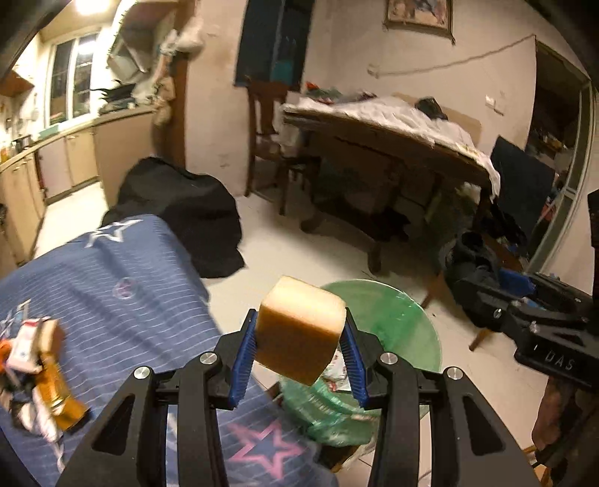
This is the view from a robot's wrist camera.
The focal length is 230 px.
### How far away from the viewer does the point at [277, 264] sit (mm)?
I'd estimate 1187 millimeters.

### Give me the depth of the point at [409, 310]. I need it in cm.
Its depth is about 37.1 centimeters.

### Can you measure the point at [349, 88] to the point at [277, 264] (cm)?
Just about 170.9 centimeters.

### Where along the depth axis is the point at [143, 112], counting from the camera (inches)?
Close to 41.6 inches.

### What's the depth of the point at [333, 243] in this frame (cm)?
Close to 139.0 centimeters.

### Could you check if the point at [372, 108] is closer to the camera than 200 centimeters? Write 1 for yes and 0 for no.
1

